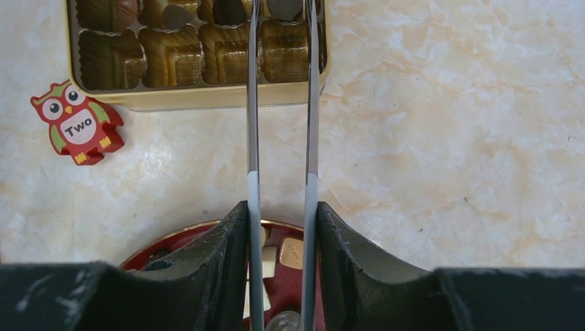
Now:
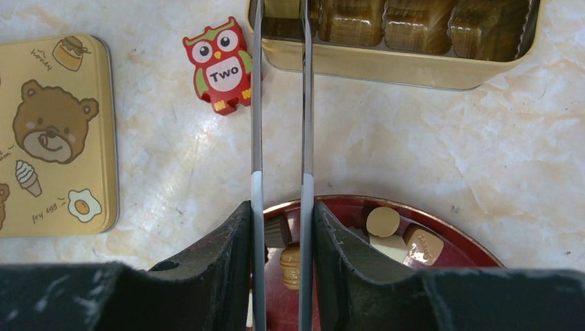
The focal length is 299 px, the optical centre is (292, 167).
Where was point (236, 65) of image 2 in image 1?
[89, 116]
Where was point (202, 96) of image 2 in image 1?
[61, 151]
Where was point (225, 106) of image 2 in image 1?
[86, 158]
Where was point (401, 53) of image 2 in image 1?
[217, 88]
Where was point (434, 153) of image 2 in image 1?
[292, 164]
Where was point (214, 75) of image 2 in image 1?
[69, 130]
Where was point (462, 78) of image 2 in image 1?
[291, 96]
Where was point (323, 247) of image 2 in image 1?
on the gripper
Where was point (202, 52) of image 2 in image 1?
[52, 109]
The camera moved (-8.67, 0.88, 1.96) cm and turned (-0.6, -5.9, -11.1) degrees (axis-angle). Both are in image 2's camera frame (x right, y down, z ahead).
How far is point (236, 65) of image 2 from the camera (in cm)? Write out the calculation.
Match in image 1: (89, 116)
Lens distortion: small
Corrected for the turn = (89, 116) rotated by (0.6, 5.9, 11.1) degrees = (143, 83)
Shift in x = 143 - 236 = -93 px
Pixels from centre = 143 - 292 = -149 px
Depth = (focal length * move right - pixels from centre * move ahead) / shift = (299 * (-8.67) - (-149) * 1.96) / (-93) = (-2592.33 - (-292.04)) / (-93) = -2300.29 / (-93) = 24.7 cm
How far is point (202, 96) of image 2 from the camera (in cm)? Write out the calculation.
Match in image 1: (61, 151)
Lens distortion: small
Corrected for the turn = (61, 151) rotated by (0.6, 5.9, 11.1) degrees = (113, 111)
Shift in x = 113 - 202 = -89 px
Pixels from centre = 113 - 292 = -179 px
Depth = (focal length * move right - pixels from centre * move ahead) / shift = (299 * (-8.67) - (-179) * 1.96) / (-89) = (-2592.33 - (-350.84)) / (-89) = -2241.49 / (-89) = 25.2 cm
